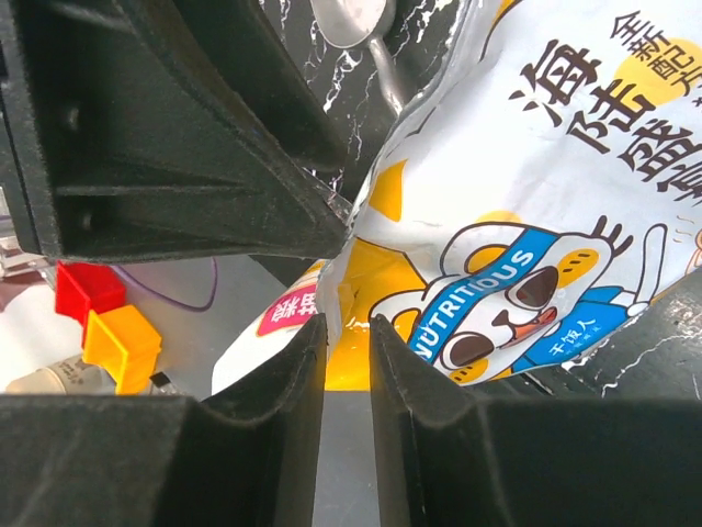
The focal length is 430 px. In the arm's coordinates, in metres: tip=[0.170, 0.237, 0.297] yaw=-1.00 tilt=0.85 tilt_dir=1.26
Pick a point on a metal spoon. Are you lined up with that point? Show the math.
Metal spoon: pixel (349, 22)
Spot straight below the gripper: (416, 289)
Offset right in the picture ≈ -0.177 m
Offset up in the picture ≈ 0.180 m
Picture right, in the arm's axes = (cos(yaw), sin(yaw)) = (cos(-1.00), sin(-1.00)) = (0.540, -0.841)
Picture up, in the arm's axes = (-sin(yaw), cos(yaw)) = (0.841, 0.540)
Move = offset right × picture right + offset up × picture up = -0.177 × (0.540, -0.841) + 0.180 × (0.841, 0.540) = (0.056, 0.246) m
Target = tip + move = (0.170, 0.237) + (0.056, 0.246) = (0.226, 0.483) m
Length of the move = √(0.056² + 0.246²) = 0.252 m
Lined up (within 0.02 m)? 0.252 ≥ 0.02, so no
